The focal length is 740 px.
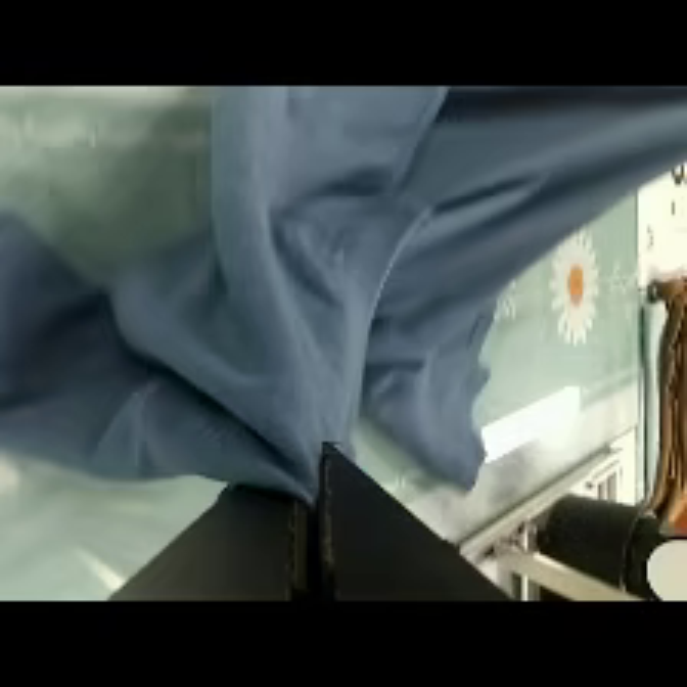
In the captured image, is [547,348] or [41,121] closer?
[41,121]

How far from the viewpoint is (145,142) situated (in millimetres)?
348

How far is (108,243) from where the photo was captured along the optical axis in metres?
0.332

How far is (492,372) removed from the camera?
0.598 m

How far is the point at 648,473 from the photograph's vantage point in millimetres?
881

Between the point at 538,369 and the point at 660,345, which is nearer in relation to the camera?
the point at 538,369

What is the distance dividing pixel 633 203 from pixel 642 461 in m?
0.302

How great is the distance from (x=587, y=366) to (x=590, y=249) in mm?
118

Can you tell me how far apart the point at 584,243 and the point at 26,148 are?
57.6 cm

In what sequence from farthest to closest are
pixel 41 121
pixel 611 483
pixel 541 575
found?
pixel 611 483 → pixel 541 575 → pixel 41 121

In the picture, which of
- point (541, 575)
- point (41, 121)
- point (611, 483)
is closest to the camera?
point (41, 121)

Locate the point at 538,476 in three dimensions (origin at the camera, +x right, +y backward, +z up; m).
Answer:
(0.197, -0.665, -0.110)

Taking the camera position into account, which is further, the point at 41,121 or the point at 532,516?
the point at 532,516

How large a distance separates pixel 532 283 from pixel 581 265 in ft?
0.358

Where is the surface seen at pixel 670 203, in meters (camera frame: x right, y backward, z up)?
(0.436, -0.917, 0.189)

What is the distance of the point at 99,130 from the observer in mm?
329

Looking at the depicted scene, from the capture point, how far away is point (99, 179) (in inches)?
12.95

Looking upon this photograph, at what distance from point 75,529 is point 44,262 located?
0.378 ft

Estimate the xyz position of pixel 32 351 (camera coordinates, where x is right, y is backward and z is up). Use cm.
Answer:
(-11.7, -30.0, 0.2)

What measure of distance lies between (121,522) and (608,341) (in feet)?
1.995

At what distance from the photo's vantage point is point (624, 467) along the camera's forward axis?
81.8cm

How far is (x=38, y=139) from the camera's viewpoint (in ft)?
1.008

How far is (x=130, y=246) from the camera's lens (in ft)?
1.116
